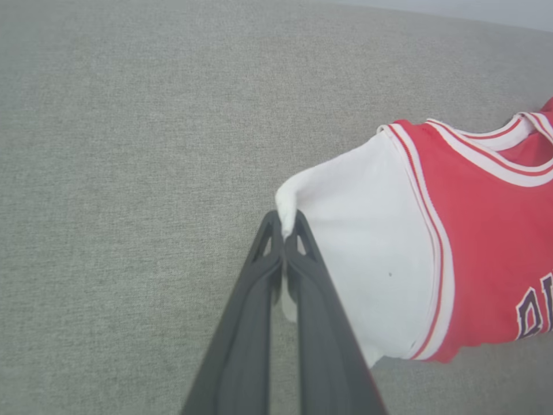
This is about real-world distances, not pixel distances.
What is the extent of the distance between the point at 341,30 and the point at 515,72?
0.232 metres

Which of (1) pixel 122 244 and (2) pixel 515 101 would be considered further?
(2) pixel 515 101

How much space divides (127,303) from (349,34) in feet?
1.127

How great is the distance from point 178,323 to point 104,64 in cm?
23.8

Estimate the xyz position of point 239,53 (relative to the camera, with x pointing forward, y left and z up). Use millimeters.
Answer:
(280, 37, 154)

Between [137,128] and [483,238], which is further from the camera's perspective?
[137,128]

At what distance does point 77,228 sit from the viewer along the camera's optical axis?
0.658 feet

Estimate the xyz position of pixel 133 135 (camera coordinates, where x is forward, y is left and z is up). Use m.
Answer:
(0.231, 0.114, 0.058)

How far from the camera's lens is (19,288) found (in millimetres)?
185

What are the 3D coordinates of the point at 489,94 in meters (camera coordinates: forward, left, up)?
(0.298, -0.244, 0.130)

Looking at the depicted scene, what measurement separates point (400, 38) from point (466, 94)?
0.347ft

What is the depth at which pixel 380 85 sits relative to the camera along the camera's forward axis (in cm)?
28.2

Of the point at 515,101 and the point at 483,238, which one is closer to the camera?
the point at 483,238

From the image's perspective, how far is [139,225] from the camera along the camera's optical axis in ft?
0.671

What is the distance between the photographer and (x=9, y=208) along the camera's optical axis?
0.202m

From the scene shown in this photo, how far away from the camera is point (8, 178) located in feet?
0.689

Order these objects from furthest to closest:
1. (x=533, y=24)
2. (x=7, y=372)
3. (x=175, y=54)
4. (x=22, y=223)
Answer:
1. (x=533, y=24)
2. (x=175, y=54)
3. (x=22, y=223)
4. (x=7, y=372)

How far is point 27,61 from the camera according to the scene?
0.840 feet

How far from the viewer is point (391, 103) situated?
272mm

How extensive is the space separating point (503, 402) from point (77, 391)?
291mm

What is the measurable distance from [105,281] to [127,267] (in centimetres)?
1.5

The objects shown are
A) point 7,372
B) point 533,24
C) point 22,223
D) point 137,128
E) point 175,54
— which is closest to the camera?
point 7,372

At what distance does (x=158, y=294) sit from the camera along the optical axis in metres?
0.191
